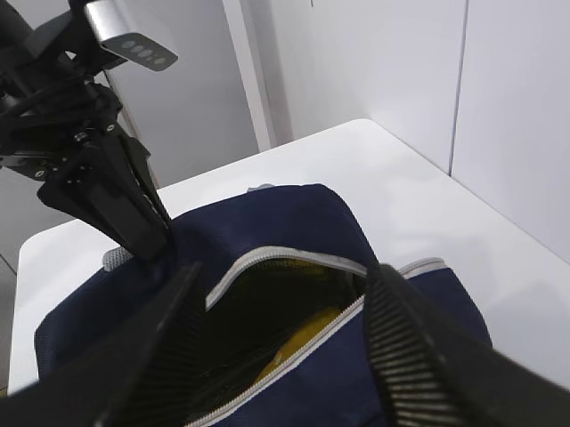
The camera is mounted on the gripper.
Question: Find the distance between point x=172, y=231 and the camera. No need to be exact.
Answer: Somewhere near 287 mm.

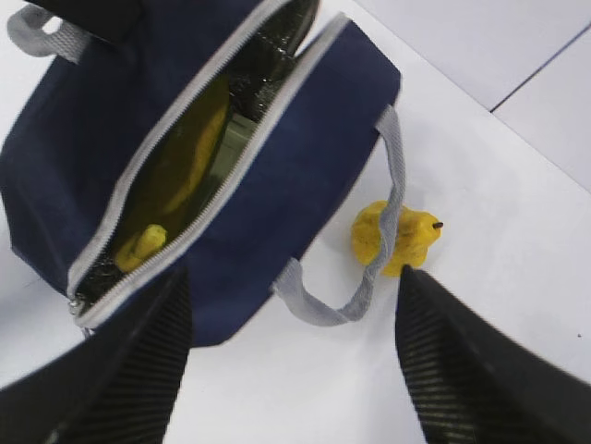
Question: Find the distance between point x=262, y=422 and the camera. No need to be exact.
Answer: Somewhere near 372 mm.

